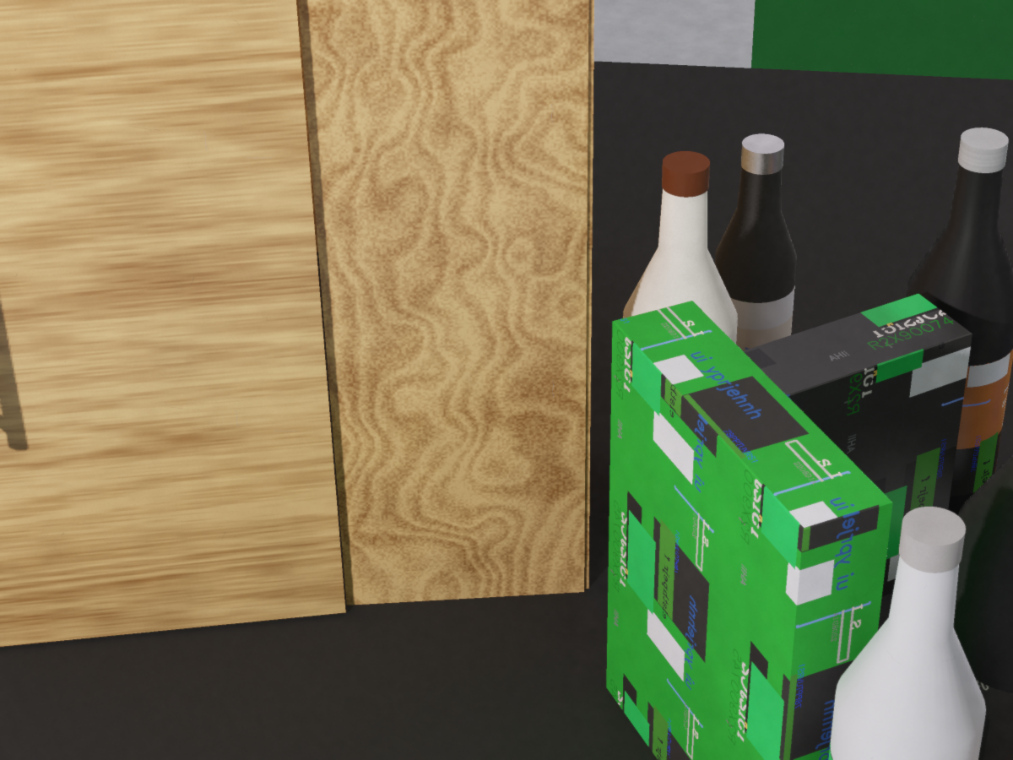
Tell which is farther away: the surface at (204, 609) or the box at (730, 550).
surface at (204, 609)
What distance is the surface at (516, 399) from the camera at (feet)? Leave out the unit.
4.2
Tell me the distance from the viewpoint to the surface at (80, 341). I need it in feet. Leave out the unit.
4.0
